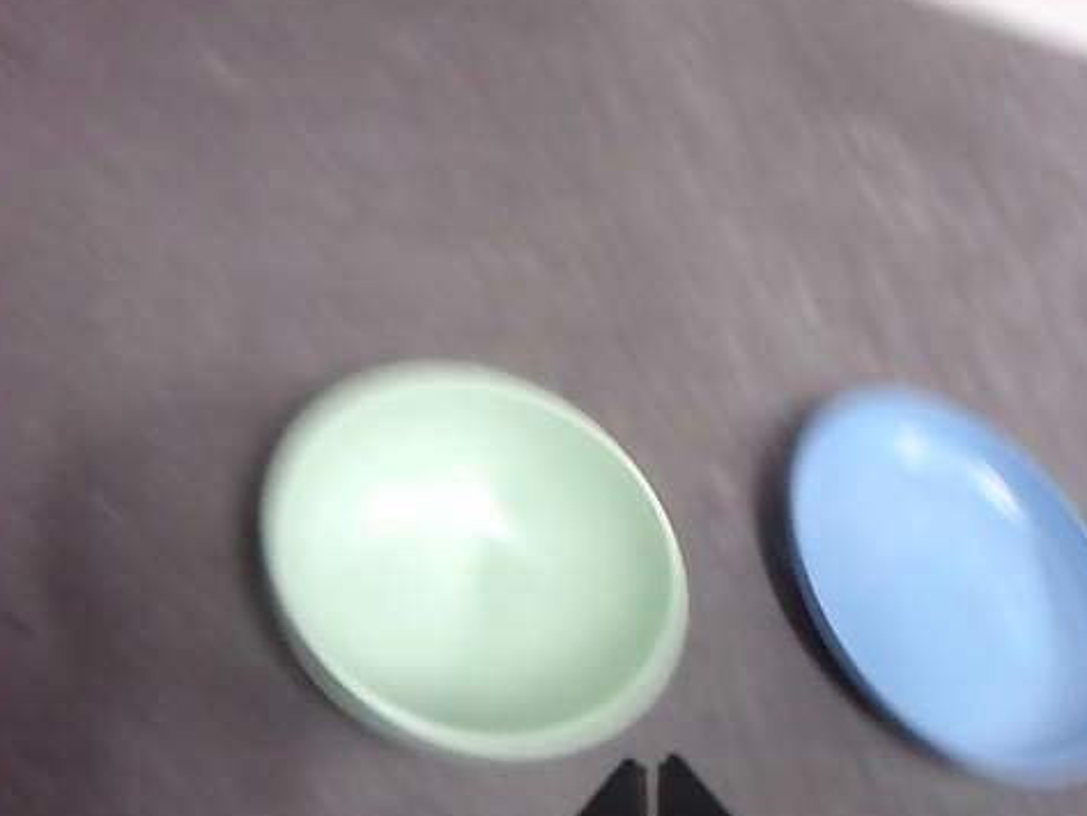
For my lab report, what is the width of the bowl @ <476, 562>? Reply in plain English.
I'd put it at 138 millimetres.

Camera-to-bowl @ <476, 562> range? Reply in plain English.
Estimated at 374 millimetres.

